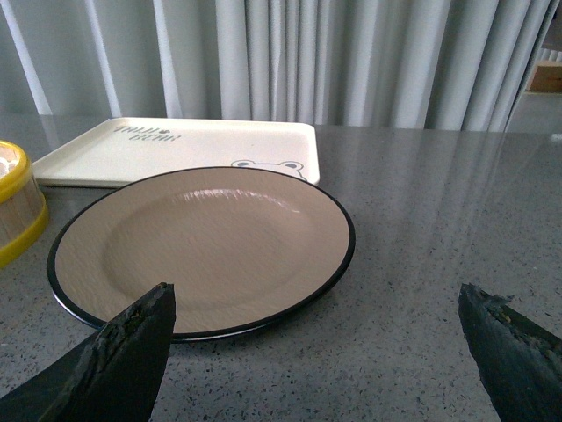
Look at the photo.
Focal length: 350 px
I'd like the distance from the camera to the point at (49, 79).
Roughly 68.3 cm.

The point at (321, 303) or the point at (222, 62), which one's closer?
The point at (321, 303).

Give me the depth of the point at (99, 270).
Roughly 23.9 cm.

